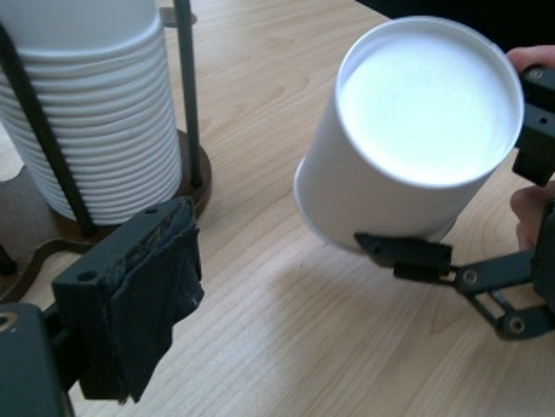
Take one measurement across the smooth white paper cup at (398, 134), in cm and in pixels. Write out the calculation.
Real span ≈ 5.3 cm
Opposite edges: (328, 105), (489, 173)
Apparent span = √((489 - 328)² + (173 - 105)²) = 175 px
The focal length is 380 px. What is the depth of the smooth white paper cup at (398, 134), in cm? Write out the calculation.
Distance = focal length · real span / apparent span = 380 · 5.3 / 175 = 11.5 cm
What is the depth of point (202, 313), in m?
0.194
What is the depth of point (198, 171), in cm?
22.8
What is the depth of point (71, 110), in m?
0.150
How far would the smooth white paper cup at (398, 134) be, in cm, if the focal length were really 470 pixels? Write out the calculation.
Distance = focal length · real span / apparent span = 470 · 5.3 / 175 = 14.2 cm
